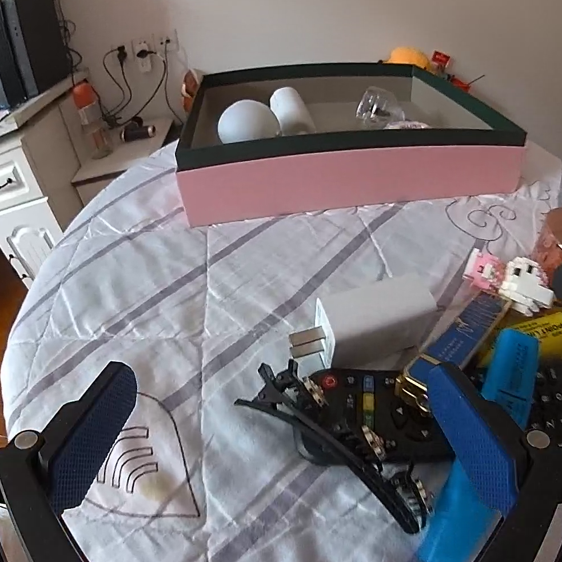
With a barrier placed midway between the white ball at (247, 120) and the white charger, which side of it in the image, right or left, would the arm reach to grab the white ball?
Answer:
left
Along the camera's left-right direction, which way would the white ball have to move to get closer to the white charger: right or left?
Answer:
right
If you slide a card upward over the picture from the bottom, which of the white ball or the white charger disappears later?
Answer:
the white ball
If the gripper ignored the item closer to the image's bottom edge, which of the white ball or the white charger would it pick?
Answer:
the white ball
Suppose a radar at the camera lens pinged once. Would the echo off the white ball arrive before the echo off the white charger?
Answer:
no
